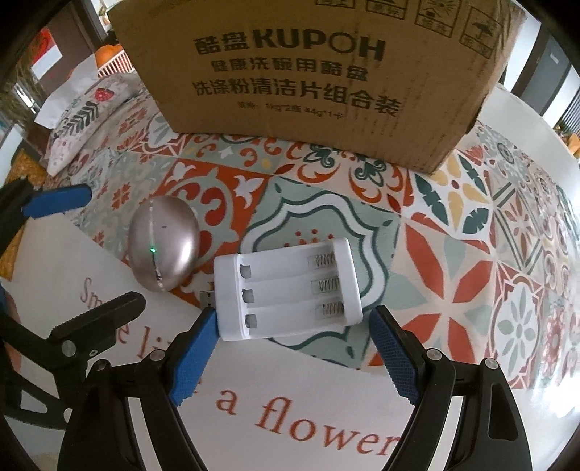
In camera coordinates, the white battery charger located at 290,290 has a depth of 0.113m.
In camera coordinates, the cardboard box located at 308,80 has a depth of 0.097m.
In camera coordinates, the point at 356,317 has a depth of 0.104m.
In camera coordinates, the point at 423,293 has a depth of 0.118m.
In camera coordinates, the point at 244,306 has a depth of 0.108m.
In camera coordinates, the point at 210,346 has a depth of 0.094m.
